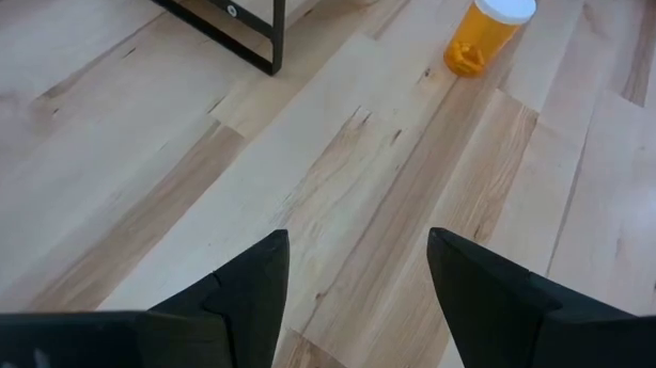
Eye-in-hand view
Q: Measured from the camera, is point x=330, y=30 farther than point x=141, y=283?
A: yes
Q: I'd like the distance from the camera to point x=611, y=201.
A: 27.3 centimetres
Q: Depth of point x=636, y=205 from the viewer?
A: 27.5 centimetres
